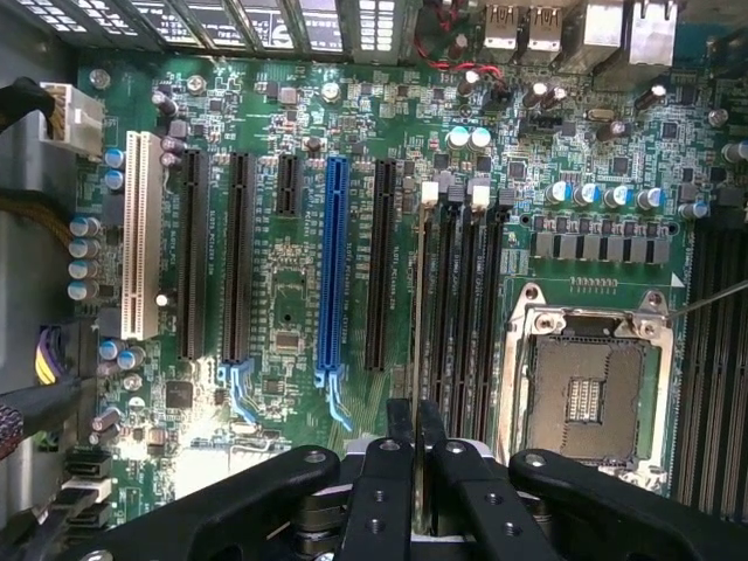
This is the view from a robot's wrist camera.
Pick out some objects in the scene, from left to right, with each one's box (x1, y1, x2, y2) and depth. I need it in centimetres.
1. black cable: [0, 187, 72, 227], 17.1 cm
2. black cable: [22, 511, 68, 561], 17.5 cm
3. green computer motherboard: [78, 55, 715, 524], 19.9 cm
4. red wire: [414, 0, 503, 79], 17.3 cm

